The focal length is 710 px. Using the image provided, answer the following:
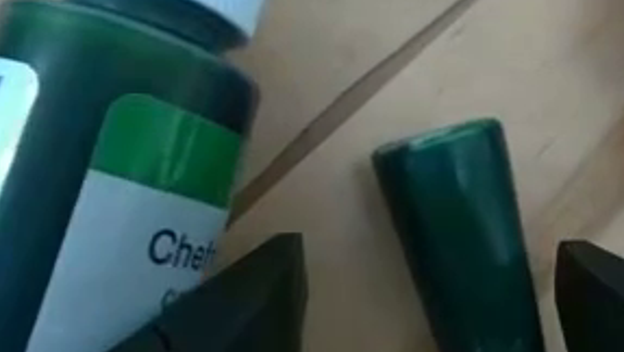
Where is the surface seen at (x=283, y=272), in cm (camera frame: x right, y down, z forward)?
(-0.3, 1.2, 9.2)

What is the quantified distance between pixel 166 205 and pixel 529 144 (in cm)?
6.2

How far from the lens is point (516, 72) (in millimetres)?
110

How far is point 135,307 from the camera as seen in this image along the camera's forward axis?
0.072 m

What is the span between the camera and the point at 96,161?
0.070m

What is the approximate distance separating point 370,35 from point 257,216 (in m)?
0.033

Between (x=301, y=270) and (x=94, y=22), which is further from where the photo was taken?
(x=301, y=270)

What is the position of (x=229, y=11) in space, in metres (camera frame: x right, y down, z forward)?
(-0.009, -0.018, 0.077)

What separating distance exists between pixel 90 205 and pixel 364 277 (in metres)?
0.048

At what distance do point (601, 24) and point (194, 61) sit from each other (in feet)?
0.237

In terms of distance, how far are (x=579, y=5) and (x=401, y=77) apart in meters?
0.033

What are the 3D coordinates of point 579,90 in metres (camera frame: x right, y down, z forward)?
(0.043, -0.014, 0.111)

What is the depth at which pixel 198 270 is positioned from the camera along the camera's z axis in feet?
0.256

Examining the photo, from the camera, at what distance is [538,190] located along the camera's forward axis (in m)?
0.109

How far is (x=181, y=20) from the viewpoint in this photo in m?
0.076

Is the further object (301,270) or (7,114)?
(301,270)

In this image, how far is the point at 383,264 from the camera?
10.6cm

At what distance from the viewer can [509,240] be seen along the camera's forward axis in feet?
0.303

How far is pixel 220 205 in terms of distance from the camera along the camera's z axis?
79mm

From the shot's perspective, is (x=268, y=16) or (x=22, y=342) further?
(x=268, y=16)
